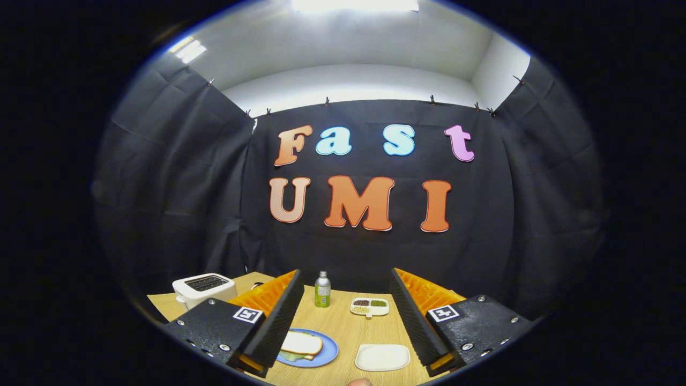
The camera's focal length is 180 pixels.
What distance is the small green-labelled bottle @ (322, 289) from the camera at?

604 millimetres

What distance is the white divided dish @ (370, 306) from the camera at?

601 millimetres

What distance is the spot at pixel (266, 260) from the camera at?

1121 millimetres

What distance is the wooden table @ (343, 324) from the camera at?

474 millimetres

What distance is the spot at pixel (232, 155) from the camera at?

1141 millimetres

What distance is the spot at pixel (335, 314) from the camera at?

551 millimetres

